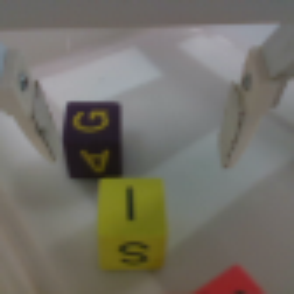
In standard image coordinates, where y grows downward, which of the purple block at (92, 131) or the yellow cube at (131, 218) has the larger y value?
A) the purple block B) the yellow cube
B

To crop the purple block at (92, 131) out of the photo while keeping the yellow cube at (131, 218), which edge should you trim from: bottom or top?
A) bottom B) top
B

